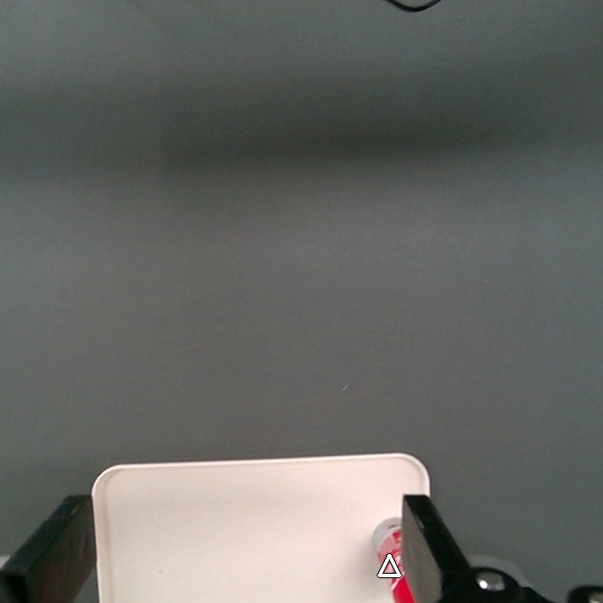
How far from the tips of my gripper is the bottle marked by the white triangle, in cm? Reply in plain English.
My estimate: 43.2cm.
